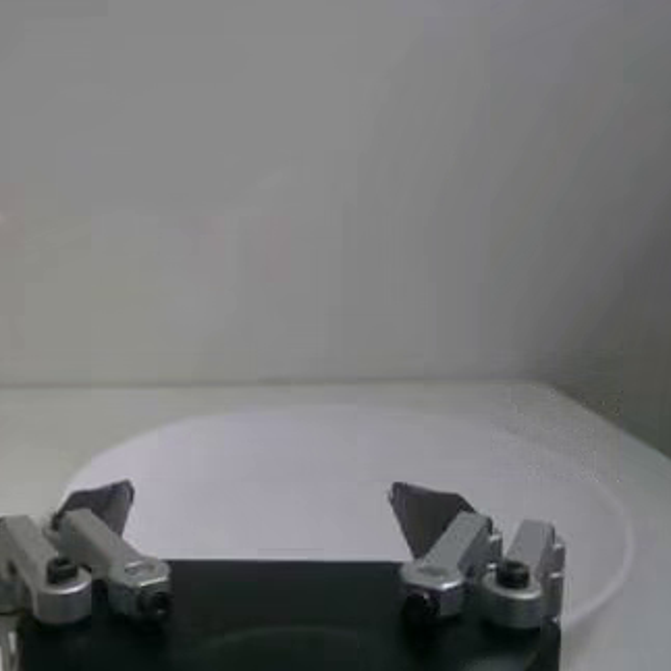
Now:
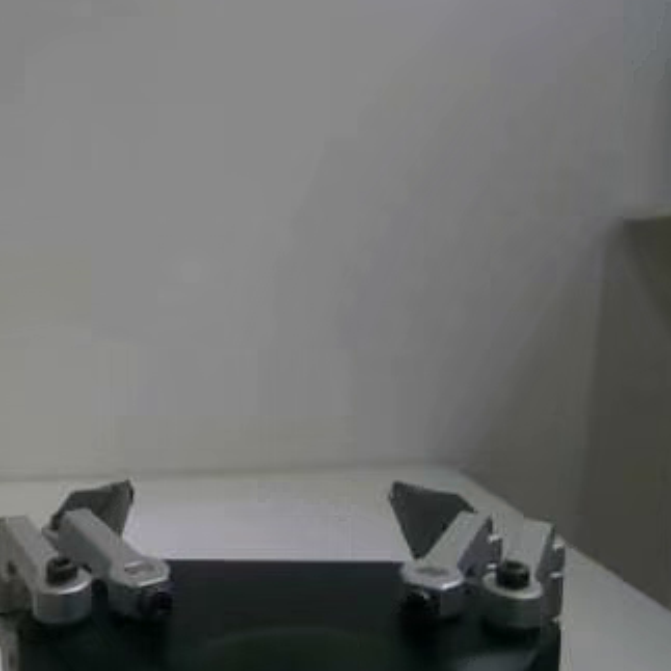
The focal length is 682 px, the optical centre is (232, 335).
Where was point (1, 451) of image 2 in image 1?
[92, 357]
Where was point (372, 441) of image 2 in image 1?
[459, 353]
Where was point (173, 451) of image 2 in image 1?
[257, 360]
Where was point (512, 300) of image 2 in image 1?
[617, 206]
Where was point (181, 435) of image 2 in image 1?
[266, 343]
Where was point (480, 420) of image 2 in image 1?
[575, 333]
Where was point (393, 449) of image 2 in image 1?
[481, 361]
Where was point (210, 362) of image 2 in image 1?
[295, 271]
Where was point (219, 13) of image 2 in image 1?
out of view
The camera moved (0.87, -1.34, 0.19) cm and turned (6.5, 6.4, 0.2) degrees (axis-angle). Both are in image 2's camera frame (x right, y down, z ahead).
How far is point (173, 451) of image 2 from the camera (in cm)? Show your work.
Match in image 1: (257, 360)
Lens distortion: small
With the camera's turn undone = (257, 360) rotated by (-6.5, -6.4, -0.2) degrees = (181, 438)
Shift in y = 438 - 451 = -13 px
Pixels from centre = 438 - 335 = 103 px
Depth = (focal length × move down - pixels from centre × move ahead) / shift = (682 × (-1.34) - 103 × 0.19) / (-13) = (-913.88 - 19.57) / (-13) = -933.45 / (-13) = 71.8 cm
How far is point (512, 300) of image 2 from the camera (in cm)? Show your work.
Match in image 1: (617, 206)
Lens distortion: small
With the camera's turn undone = (617, 206) rotated by (-6.5, -6.4, -0.2) degrees = (517, 288)
Shift in y = 288 - 300 = -12 px
Pixels from centre = 288 - 335 = -47 px
Depth = (focal length × move down - pixels from centre × move ahead) / shift = (682 × (-1.34) - (-47) × 0.19) / (-12) = (-913.88 - (-8.93)) / (-12) = -904.95 / (-12) = 75.4 cm
